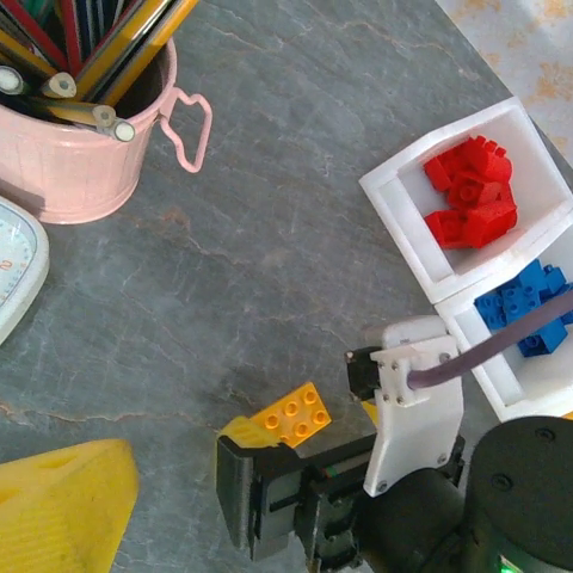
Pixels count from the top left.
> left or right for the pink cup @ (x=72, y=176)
left
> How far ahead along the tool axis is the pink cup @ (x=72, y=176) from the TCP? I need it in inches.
6.4 in
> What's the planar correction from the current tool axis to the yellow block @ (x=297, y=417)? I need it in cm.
left by 4.5 cm, down by 14.8 cm
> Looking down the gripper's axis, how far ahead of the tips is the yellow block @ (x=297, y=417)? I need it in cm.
18.1 cm
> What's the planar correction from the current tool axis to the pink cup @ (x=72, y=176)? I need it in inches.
left by 5.8 in, up by 0.8 in
